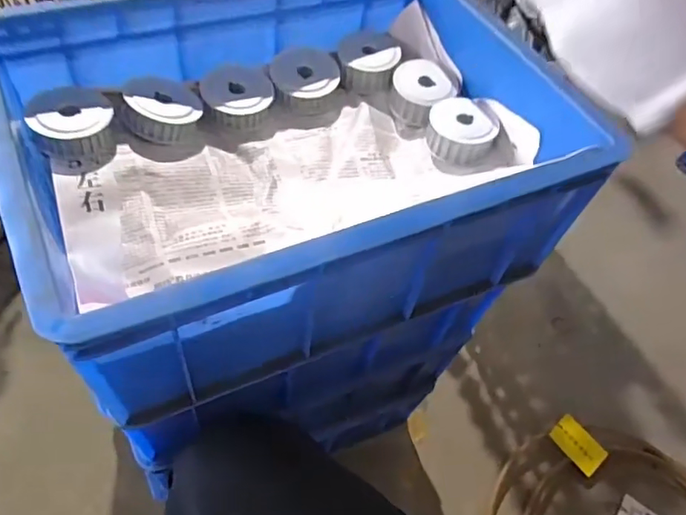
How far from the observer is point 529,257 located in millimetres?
478

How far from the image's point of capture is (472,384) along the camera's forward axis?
0.904m

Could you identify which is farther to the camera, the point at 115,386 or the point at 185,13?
the point at 185,13

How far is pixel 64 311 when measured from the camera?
25.9 centimetres

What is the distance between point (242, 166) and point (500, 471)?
0.639 metres

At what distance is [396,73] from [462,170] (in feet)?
0.377

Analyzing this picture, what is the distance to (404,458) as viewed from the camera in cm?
80.2

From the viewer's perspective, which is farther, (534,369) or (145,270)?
(534,369)

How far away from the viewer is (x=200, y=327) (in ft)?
1.053

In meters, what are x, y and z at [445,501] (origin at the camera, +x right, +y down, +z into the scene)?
(0.157, 0.377, 0.774)

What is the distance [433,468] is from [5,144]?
721 millimetres

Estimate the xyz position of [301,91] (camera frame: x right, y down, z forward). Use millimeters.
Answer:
(-39, -147, 498)

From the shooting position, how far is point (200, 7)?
46.4 centimetres

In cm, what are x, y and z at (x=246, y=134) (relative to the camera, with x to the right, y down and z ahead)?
(-8.8, -10.8, 48.3)

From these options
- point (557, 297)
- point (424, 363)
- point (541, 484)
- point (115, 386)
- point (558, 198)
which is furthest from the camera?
point (557, 297)

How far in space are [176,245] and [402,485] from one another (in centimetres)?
57.2

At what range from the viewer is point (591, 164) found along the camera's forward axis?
381 mm

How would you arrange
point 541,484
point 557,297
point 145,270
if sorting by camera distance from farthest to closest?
point 557,297, point 541,484, point 145,270

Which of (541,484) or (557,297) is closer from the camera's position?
(541,484)

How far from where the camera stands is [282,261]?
304mm

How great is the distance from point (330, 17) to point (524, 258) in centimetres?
28.6

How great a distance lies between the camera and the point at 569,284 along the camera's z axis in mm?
1067

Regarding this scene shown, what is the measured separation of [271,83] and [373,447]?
55.2cm
